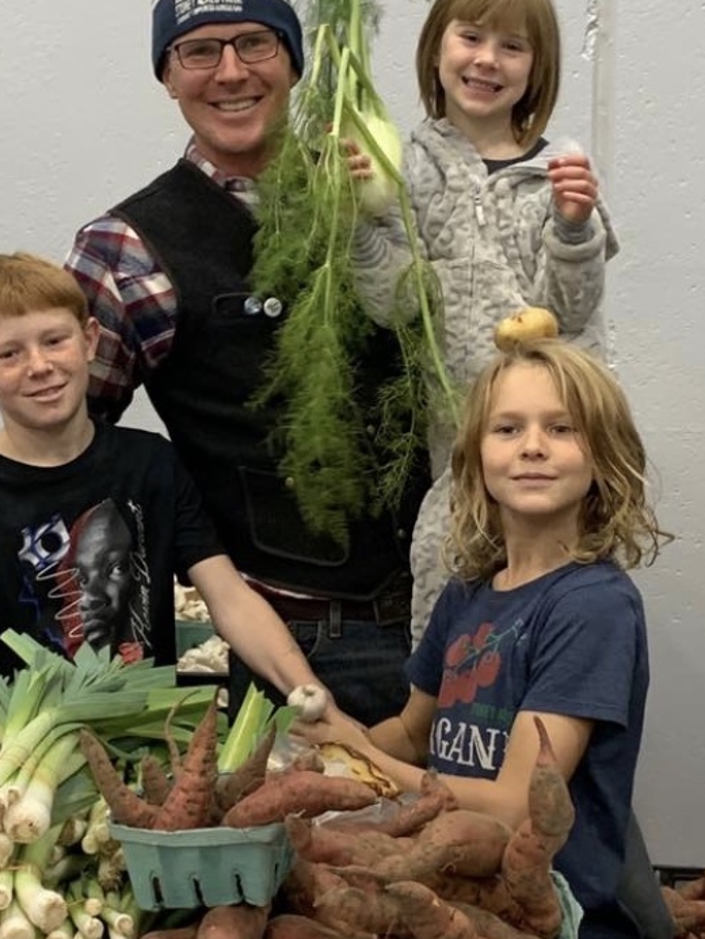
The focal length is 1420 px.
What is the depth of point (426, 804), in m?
1.27
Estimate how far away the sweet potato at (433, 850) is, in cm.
119.1
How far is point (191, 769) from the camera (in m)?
1.26
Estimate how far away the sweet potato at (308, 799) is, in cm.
127.4
